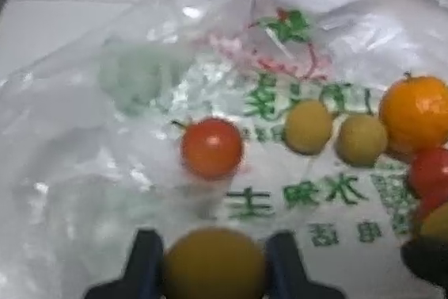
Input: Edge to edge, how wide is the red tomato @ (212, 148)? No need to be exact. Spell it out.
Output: Three centimetres.
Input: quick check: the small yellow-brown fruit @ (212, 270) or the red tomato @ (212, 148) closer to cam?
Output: The small yellow-brown fruit.
